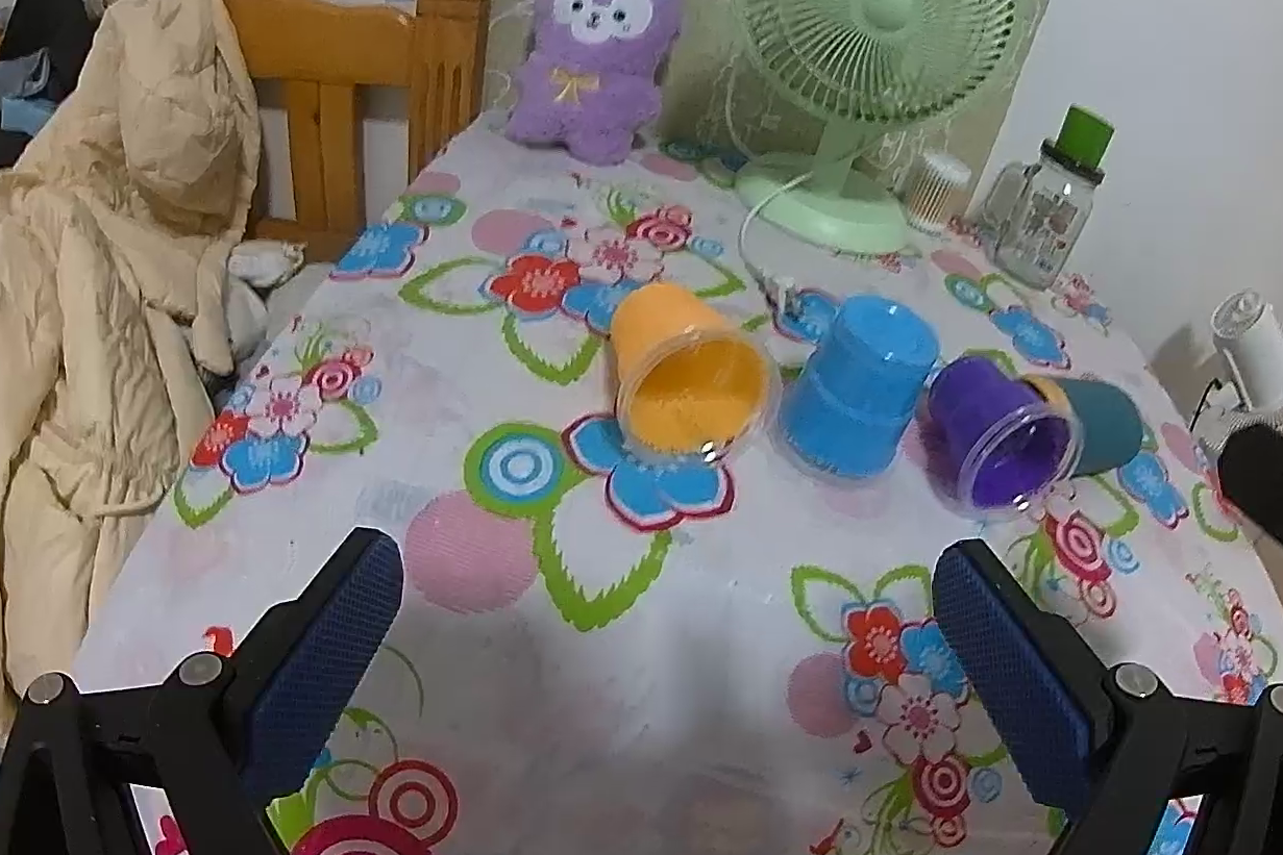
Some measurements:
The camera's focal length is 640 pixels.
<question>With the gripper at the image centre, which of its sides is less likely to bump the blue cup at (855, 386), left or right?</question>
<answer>Left.</answer>
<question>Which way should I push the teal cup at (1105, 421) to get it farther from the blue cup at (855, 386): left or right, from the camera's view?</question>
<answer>Right.</answer>
